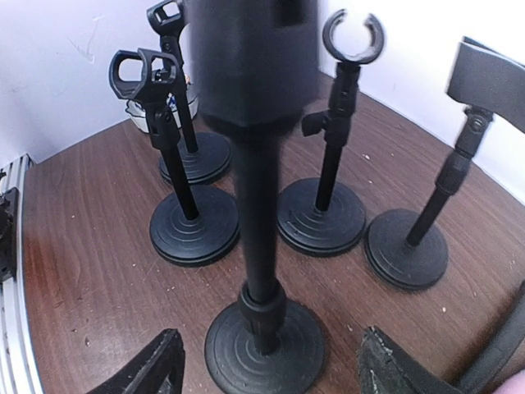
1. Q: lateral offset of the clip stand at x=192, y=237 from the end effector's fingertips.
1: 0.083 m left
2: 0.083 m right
1
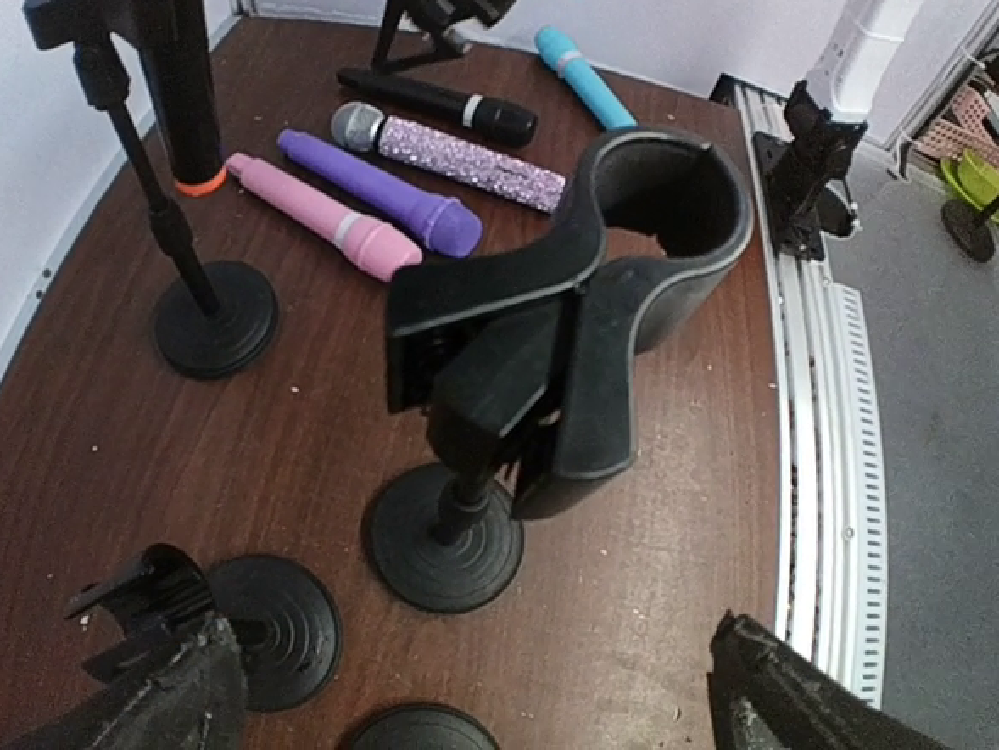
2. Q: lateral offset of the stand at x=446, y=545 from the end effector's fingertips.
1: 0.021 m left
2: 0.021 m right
1
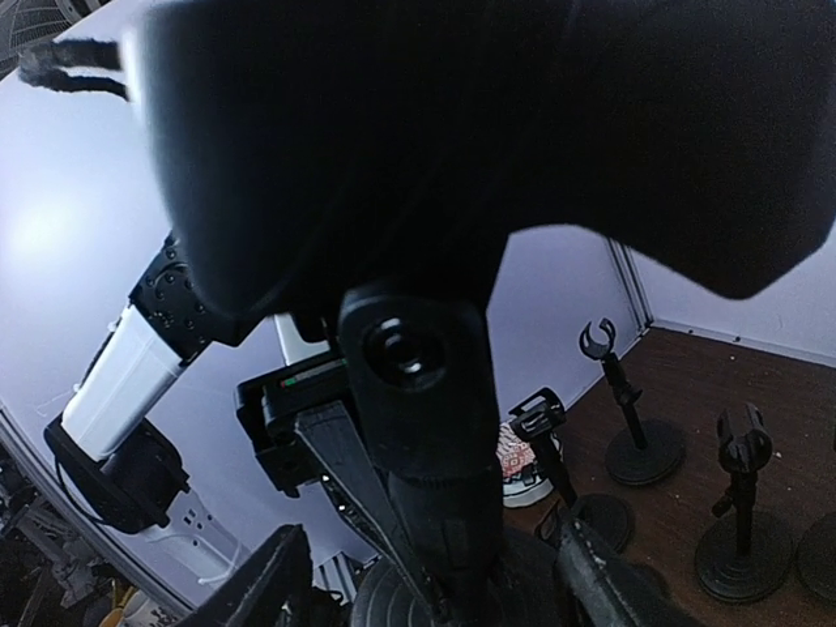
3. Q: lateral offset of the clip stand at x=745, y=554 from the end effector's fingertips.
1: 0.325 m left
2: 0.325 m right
2
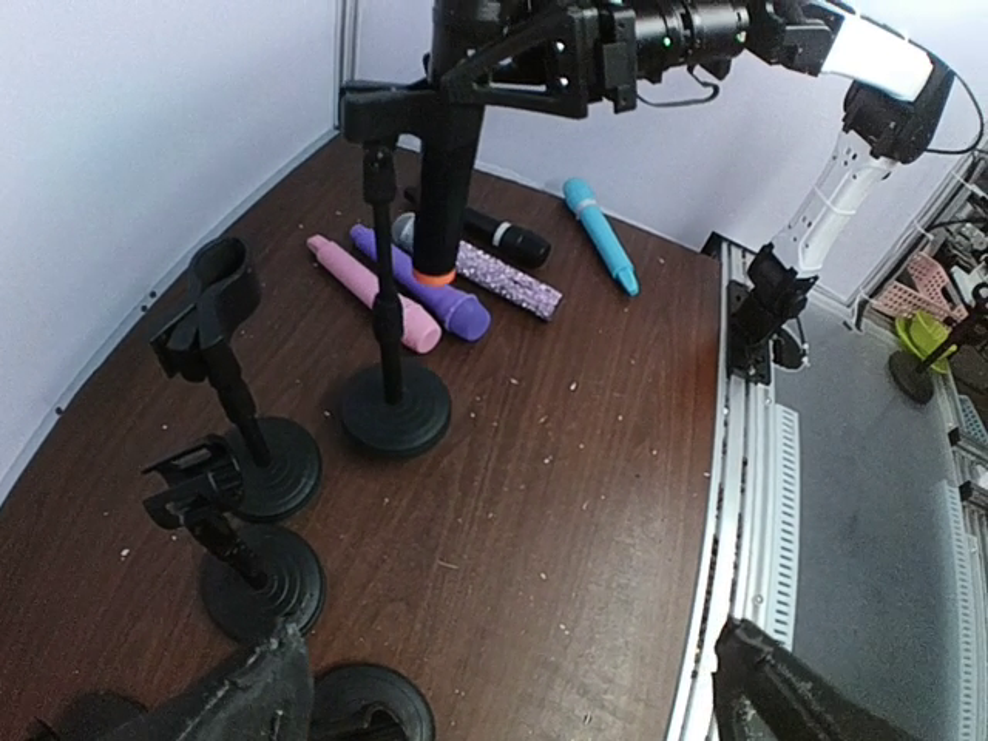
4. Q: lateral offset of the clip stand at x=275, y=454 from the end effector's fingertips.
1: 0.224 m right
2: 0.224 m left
2
